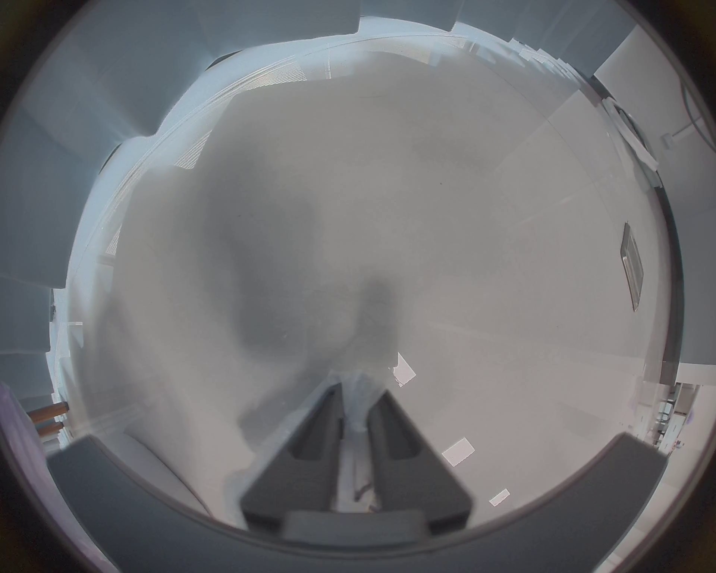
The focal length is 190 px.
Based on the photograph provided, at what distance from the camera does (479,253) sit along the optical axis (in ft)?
0.41

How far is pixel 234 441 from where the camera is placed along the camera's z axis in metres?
0.11

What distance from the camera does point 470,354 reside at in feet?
0.40

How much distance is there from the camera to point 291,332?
0.12 m

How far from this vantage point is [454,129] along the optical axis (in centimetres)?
13.7

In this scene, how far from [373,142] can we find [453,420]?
22.5 centimetres

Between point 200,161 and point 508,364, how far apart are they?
1.065 ft

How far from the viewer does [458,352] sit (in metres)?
0.12

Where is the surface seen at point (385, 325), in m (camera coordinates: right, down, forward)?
(0.019, 0.024, 0.121)

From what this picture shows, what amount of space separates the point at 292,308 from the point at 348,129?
0.15m

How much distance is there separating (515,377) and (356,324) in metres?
0.14

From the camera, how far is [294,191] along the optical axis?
12.9 centimetres

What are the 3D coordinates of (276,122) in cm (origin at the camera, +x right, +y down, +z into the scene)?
(-7.4, -15.1, 13.5)

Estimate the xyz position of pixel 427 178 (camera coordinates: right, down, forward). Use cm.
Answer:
(5.4, -8.3, 13.1)

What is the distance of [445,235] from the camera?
0.13 m

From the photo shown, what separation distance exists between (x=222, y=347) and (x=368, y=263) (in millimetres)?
121

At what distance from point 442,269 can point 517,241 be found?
7.8 cm

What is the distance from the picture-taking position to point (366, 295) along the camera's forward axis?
12.3 centimetres
